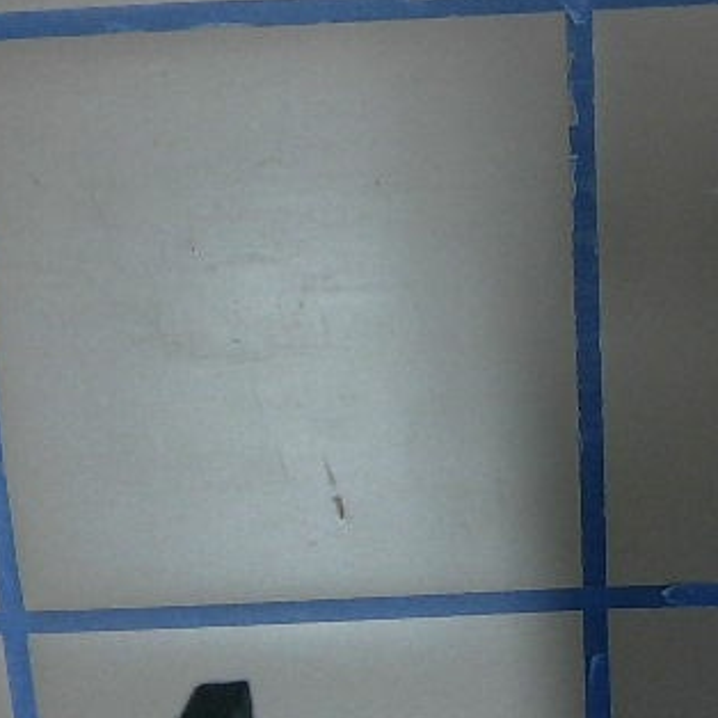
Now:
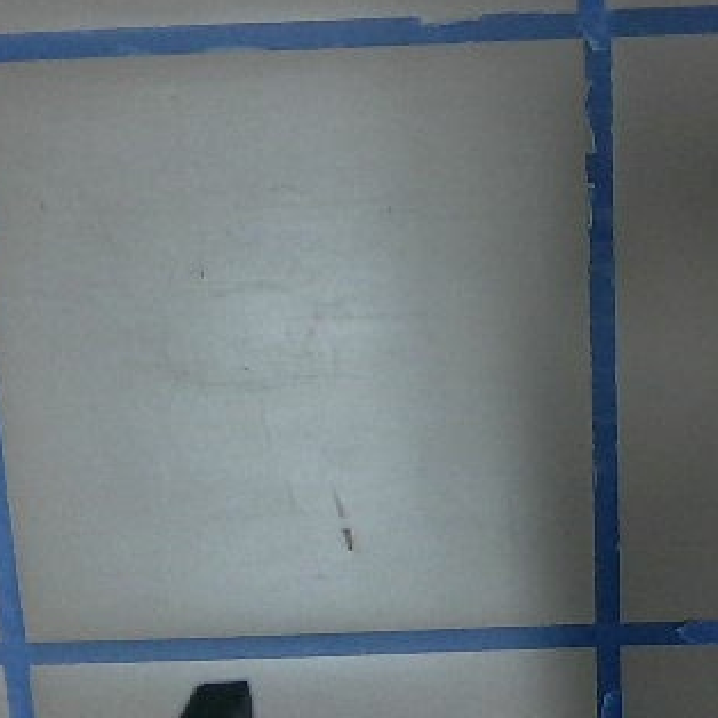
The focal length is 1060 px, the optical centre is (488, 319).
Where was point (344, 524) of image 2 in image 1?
[335, 493]
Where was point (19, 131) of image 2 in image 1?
[11, 108]
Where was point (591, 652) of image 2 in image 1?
[578, 615]
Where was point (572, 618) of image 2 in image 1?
[560, 582]
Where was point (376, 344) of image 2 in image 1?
[364, 315]
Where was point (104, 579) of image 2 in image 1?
[100, 549]
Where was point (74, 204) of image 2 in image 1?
[66, 180]
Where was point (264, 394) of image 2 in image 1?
[255, 365]
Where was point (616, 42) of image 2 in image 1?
[597, 15]
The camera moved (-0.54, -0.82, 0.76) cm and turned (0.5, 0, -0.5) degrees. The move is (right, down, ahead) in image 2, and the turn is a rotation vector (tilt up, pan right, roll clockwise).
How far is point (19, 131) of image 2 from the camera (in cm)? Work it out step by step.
In image 1: (11, 108)
Lens distortion: small
Without the rotation = (11, 108) rotated by (-0.5, 0, 0.5) degrees = (14, 113)
Shift in y = 113 - 131 = -18 px
Pixels from centre = 113 - 319 = -206 px
Depth = (focal length * move down - pixels from centre * move ahead) / shift = (1060 * (-0.82) - (-206) * 0.76) / (-18) = (-869.2 - (-156.56)) / (-18) = -712.64 / (-18) = 39.6 cm
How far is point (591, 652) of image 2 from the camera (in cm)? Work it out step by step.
In image 1: (578, 615)
Lens distortion: small
Without the rotation = (578, 615) rotated by (-0.5, 0, 0.5) degrees = (576, 626)
Shift in y = 626 - 652 = -26 px
Pixels from centre = 626 - 319 = 307 px
Depth = (focal length * move down - pixels from centre * move ahead) / shift = (1060 * (-0.82) - 307 * 0.76) / (-26) = (-869.2 - 233.32) / (-26) = -1102.52 / (-26) = 42.4 cm
